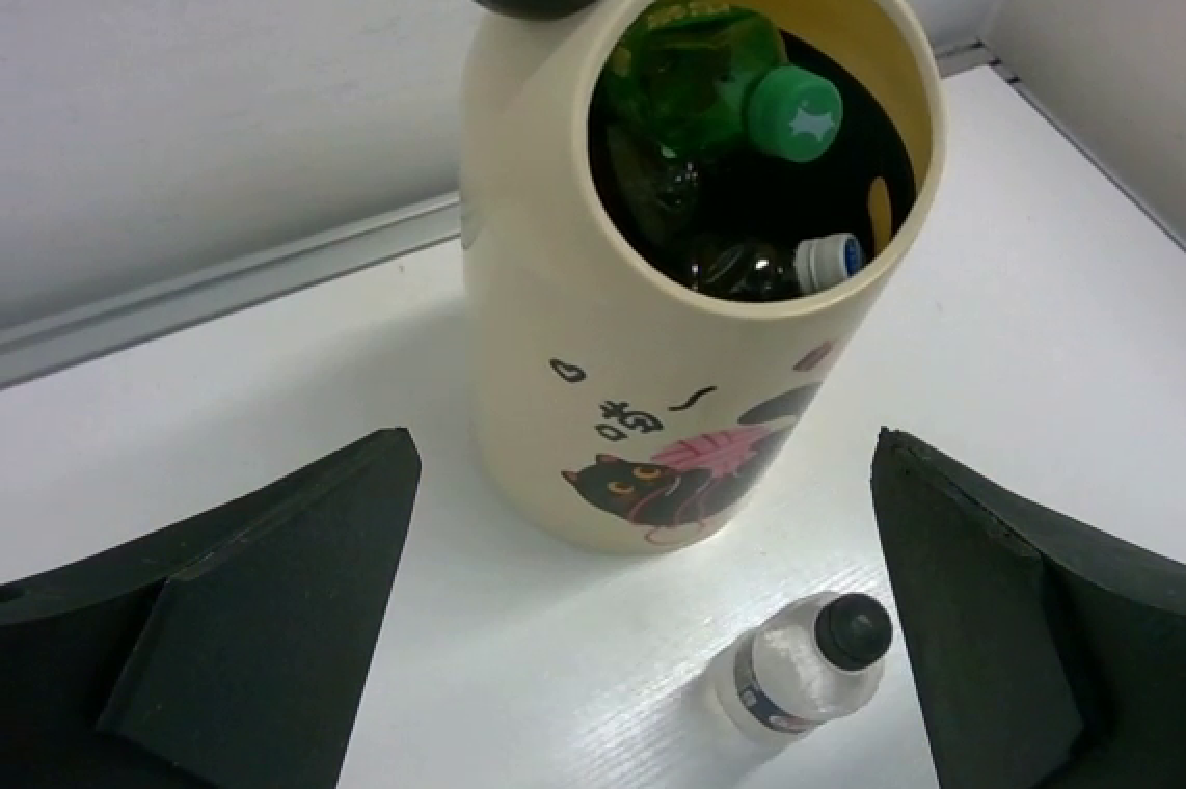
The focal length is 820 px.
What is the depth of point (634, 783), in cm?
43.4
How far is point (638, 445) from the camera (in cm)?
37.8
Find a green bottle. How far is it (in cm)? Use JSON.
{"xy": [696, 69], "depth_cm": 30.5}
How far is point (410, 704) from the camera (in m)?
0.436
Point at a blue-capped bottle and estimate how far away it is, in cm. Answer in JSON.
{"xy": [829, 258], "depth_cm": 35.2}
